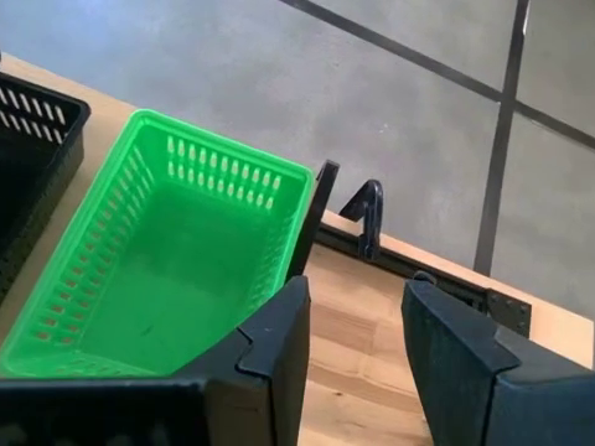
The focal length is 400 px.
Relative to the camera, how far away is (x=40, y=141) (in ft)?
0.936

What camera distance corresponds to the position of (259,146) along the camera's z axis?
5.033ft

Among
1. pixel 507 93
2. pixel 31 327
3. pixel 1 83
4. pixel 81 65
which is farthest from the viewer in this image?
pixel 507 93

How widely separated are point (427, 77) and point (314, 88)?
1.936ft

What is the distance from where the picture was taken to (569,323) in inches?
19.94

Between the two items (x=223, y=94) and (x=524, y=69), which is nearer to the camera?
(x=223, y=94)

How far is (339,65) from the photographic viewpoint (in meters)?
1.772

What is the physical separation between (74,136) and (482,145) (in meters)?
1.886

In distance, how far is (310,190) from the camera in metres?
0.246

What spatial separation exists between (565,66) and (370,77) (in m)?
1.261

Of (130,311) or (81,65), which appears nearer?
(130,311)

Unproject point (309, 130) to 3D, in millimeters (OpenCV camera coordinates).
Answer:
(50, -369, 1613)

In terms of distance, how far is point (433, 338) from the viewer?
82 millimetres

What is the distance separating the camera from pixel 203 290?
0.267 metres

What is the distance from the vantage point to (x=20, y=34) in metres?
1.467

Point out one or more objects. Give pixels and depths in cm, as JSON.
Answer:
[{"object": "green basket", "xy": [153, 268], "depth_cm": 26.5}]

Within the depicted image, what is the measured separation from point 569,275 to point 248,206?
6.166ft

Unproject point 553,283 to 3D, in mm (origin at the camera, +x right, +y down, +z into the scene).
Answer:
(1101, 259, 1658)
